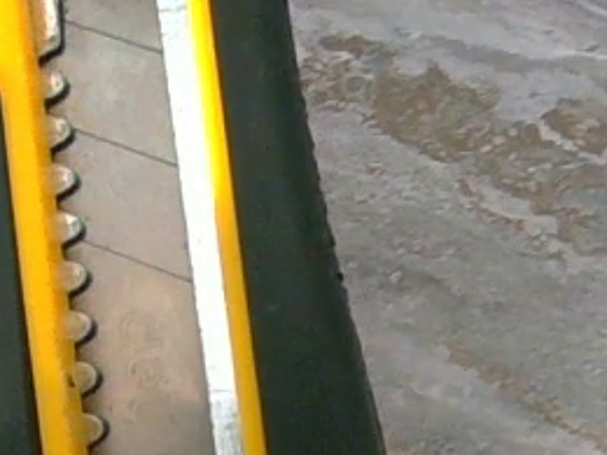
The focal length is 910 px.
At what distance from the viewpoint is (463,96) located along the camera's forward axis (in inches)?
10.86

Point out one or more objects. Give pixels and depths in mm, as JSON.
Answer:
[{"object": "yellow-and-black utility knife", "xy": [169, 381], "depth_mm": 73}]

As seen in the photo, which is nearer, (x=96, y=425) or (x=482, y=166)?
(x=96, y=425)

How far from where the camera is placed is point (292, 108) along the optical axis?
7.3 cm

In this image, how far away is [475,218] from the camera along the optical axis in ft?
0.848

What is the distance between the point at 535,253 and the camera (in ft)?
0.830

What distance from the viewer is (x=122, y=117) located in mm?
78

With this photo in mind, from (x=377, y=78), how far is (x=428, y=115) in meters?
0.020

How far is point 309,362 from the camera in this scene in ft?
0.221

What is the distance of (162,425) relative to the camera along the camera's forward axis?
0.073 metres

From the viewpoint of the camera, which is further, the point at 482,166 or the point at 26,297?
the point at 482,166

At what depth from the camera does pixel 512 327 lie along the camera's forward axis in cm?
24.4

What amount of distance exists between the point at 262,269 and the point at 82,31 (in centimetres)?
2.8

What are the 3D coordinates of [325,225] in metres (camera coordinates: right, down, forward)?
(0.002, 0.000, 0.072)

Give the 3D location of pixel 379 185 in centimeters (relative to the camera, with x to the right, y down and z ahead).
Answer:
(2.1, -1.1, 26.4)

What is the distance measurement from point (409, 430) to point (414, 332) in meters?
0.027

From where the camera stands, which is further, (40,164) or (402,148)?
(402,148)

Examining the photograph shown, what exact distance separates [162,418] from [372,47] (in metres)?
0.225
